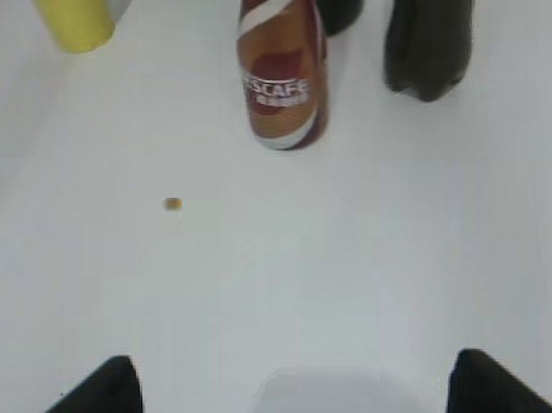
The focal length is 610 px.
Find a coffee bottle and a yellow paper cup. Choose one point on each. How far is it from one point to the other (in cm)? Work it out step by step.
Coffee bottle: pixel (280, 36), depth ~ 31.6 cm
Yellow paper cup: pixel (79, 24), depth ~ 42.3 cm
Offset across the image ~ 15.1 cm
Depth offset = 42.3 - 31.6 = 10.7 cm
Distance = sqrt(offset across the image**2 + depth offset**2) = sqrt(15.1**2 + 10.7**2) = 18.5 cm
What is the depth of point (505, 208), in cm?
33.6
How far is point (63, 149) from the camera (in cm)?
39.6
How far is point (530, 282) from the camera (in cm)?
31.2
